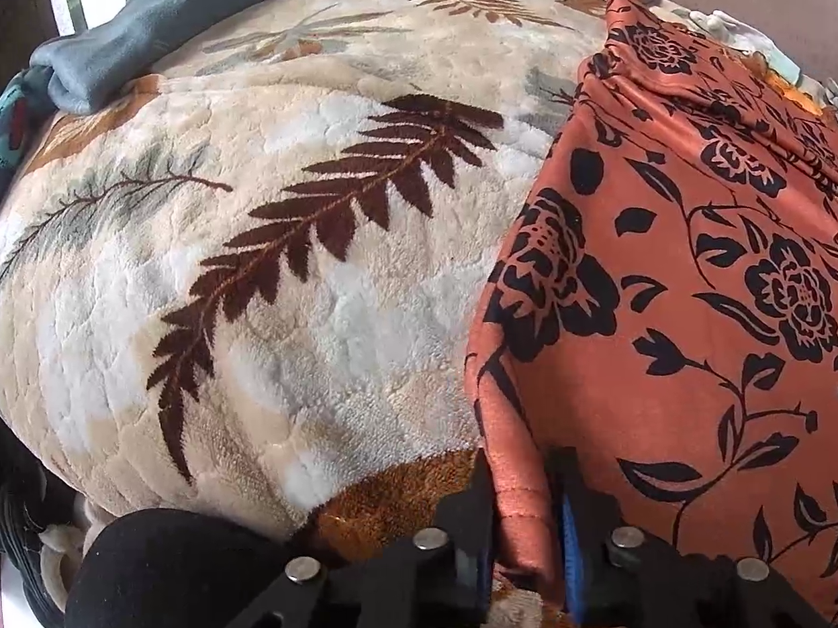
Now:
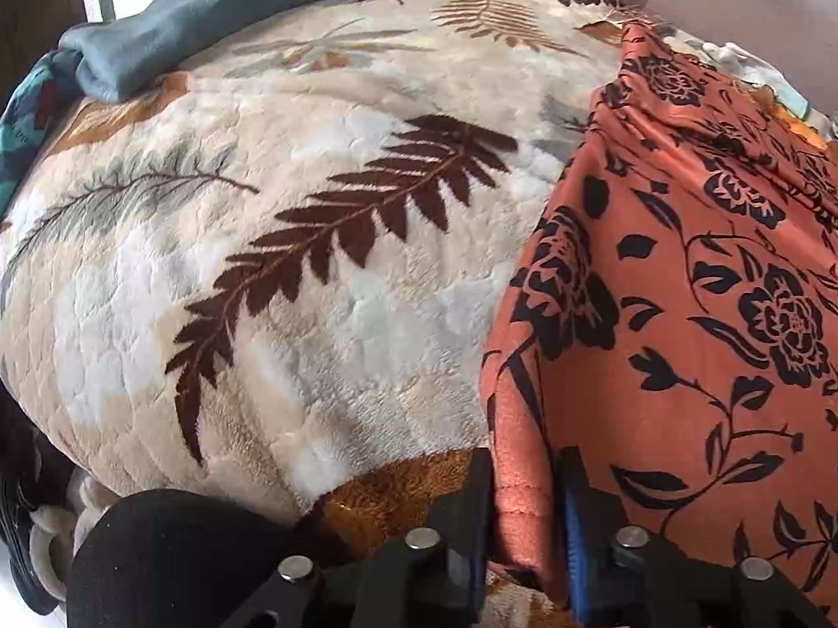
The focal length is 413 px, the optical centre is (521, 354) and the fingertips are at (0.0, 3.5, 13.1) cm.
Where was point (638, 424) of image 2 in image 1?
[646, 412]
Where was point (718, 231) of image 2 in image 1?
[720, 201]
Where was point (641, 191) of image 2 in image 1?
[638, 161]
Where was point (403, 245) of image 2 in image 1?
[385, 233]
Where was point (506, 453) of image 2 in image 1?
[501, 457]
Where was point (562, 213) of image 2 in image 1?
[545, 197]
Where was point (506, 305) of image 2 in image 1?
[482, 303]
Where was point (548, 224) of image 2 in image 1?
[530, 210]
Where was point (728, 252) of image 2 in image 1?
[731, 223]
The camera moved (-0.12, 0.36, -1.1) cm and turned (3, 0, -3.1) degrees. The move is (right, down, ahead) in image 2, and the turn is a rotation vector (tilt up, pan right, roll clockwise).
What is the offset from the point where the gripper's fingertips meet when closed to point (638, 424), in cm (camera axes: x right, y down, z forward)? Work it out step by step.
In image 1: (646, 412)
Lens distortion: small
Without the rotation = (646, 412) rotated by (-3, 0, 3.1) degrees = (643, 441)
Disparity in y = 441 - 424 = 17 px
Pixels from centre = 441 - 354 = 87 px
Depth = (focal length * move down - pixels from centre * move ahead) / disparity = (413 * 0.36 - 87 * (-1.1)) / 17 = (148.68 - (-95.7)) / 17 = 244.38 / 17 = 14.4 cm
Right of the camera = (x - centre x) * depth / focal length = (638 - 521) * 14.4 / 413 = 4.1 cm
Down from the camera = (y - centre y) * depth / focal length = (424 - 354) * 14.4 / 413 = 2.4 cm
Offset = (right, down, depth) - fingertips = (4.1, 2.4, 14.4) - (0.0, 3.5, 13.1) = (4.1, -1.1, 1.3) cm
Between the fingers? no
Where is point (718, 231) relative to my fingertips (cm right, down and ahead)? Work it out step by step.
In image 1: (720, 201)
Lens distortion: too large to triangulate
Depth by eye ~ 20.4 cm
Right of the camera ~ 11.0 cm
Down from the camera ~ -6.9 cm
Offset = (right, down, depth) - fingertips = (11.0, -6.9, 20.4) - (0.0, 3.5, 13.1) = (11.0, -10.4, 7.3) cm
Between the fingers? no
